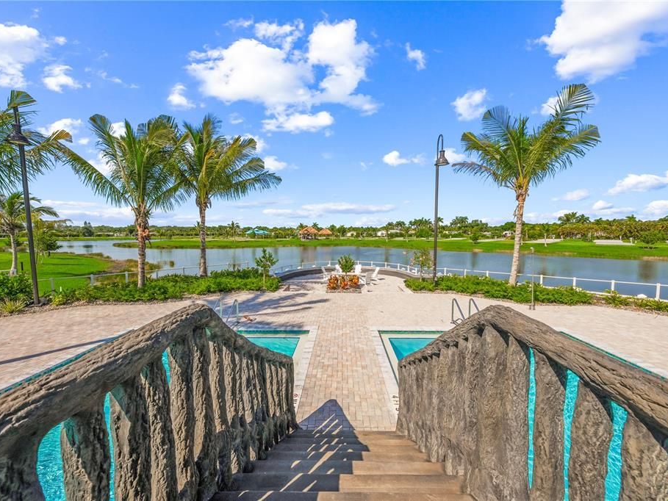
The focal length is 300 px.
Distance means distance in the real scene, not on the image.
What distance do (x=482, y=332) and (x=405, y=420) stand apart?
108 inches

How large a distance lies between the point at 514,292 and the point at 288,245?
53624mm

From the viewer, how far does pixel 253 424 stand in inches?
98.6

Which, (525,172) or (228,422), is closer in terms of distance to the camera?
(228,422)

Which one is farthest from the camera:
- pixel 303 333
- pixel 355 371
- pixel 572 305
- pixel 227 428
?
pixel 572 305

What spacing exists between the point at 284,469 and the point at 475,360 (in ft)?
6.08

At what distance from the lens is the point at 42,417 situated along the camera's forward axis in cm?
75

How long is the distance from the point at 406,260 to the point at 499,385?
1369 inches

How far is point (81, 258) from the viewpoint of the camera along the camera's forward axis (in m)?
34.1

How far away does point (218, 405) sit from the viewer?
71.6 inches

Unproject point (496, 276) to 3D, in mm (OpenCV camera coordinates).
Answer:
(14217, 2320, 26091)

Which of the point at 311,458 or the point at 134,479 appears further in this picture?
the point at 311,458

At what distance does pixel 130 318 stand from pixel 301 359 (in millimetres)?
6597

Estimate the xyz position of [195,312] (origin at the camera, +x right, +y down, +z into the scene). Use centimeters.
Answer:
(-71, 32, 155)

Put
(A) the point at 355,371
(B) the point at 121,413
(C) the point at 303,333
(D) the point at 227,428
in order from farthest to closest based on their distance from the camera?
(C) the point at 303,333 > (A) the point at 355,371 > (D) the point at 227,428 > (B) the point at 121,413

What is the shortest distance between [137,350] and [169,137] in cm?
1376

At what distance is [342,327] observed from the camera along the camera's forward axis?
31.3ft

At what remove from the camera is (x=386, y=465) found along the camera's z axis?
261 centimetres

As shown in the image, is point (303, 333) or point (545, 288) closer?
point (303, 333)

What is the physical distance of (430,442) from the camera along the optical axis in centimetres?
275

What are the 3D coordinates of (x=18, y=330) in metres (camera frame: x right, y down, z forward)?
(-8.93, 2.29, 8.63)

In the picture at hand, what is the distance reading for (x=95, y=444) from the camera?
94 cm

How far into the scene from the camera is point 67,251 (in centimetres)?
4868
